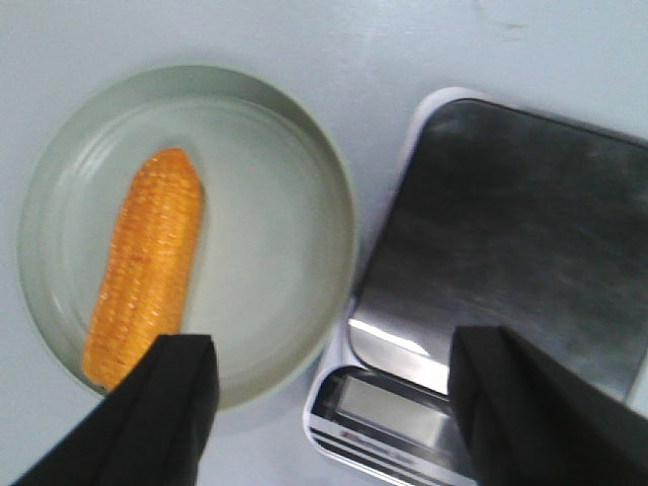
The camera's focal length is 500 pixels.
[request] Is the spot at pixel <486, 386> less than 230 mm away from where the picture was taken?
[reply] yes
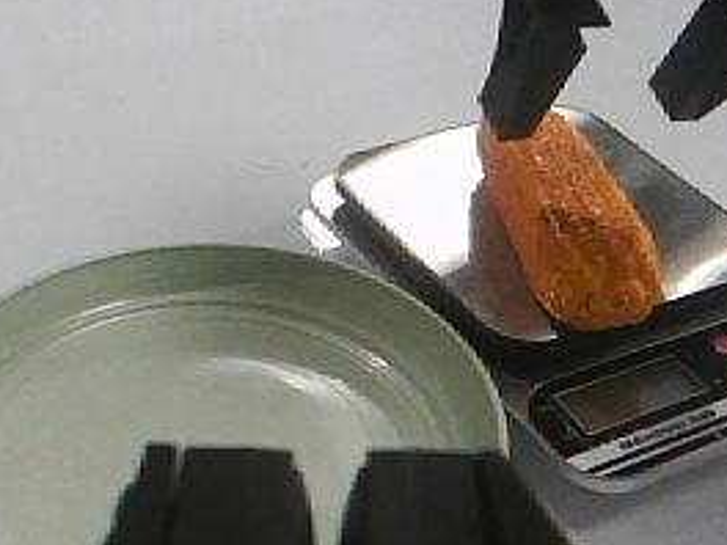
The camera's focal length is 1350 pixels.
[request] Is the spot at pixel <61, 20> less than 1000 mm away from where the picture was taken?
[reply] yes
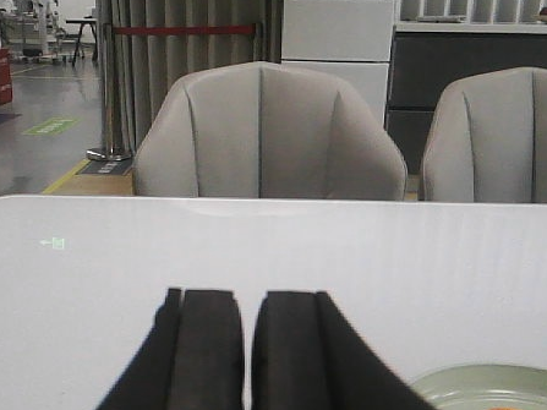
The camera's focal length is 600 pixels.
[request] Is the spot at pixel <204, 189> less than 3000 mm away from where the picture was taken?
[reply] yes
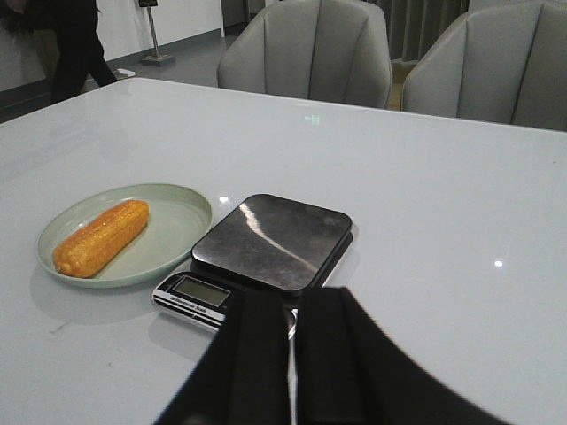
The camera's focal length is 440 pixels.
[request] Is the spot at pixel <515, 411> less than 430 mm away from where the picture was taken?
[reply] yes
